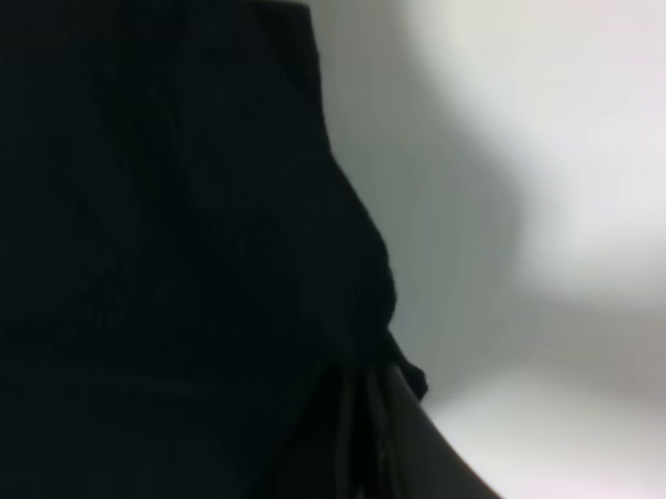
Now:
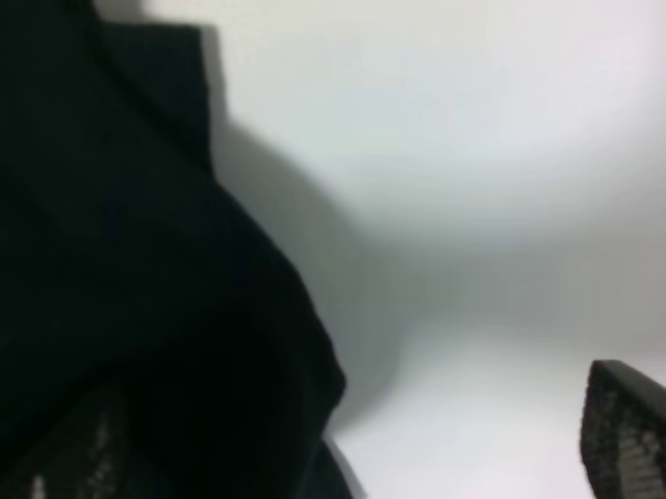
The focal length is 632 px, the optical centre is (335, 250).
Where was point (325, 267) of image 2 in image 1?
[440, 384]
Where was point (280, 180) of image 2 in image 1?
[421, 313]
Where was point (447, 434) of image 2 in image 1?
out of view
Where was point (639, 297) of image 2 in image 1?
out of view
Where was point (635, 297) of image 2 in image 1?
out of view
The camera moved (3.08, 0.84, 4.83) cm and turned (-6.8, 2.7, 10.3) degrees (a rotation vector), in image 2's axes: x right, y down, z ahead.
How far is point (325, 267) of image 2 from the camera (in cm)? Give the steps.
In image 1: (440, 384)
Lens distortion: small
With the camera's turn undone = (440, 384) rotated by (6.8, -2.7, -10.3) degrees = (423, 289)
Shift in x = 423 - 325 = 98 px
Pixels from centre = 423 - 335 = 88 px
Depth = (focal length * move right - pixels from centre * move ahead) / shift = (632 * 3.08 - 88 * 4.83) / 98 = (1946.56 - 425.04) / 98 = 1521.52 / 98 = 15.5 cm
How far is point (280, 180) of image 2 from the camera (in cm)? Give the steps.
In image 1: (421, 313)
Lens distortion: small
With the camera's turn undone = (421, 313) rotated by (6.8, -2.7, -10.3) degrees = (394, 224)
Shift in x = 394 - 280 = 114 px
Pixels from centre = 394 - 335 = 59 px
Depth = (focal length * move right - pixels from centre * move ahead) / shift = (632 * 3.08 - 59 * 4.83) / 114 = (1946.56 - 284.97) / 114 = 1661.59 / 114 = 14.6 cm
